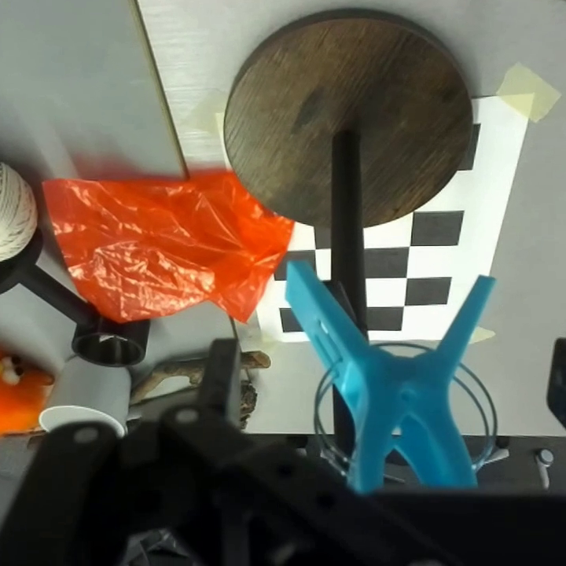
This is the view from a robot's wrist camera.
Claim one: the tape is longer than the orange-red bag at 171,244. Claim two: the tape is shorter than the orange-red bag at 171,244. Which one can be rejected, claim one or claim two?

claim one

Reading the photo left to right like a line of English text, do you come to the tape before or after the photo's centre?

after

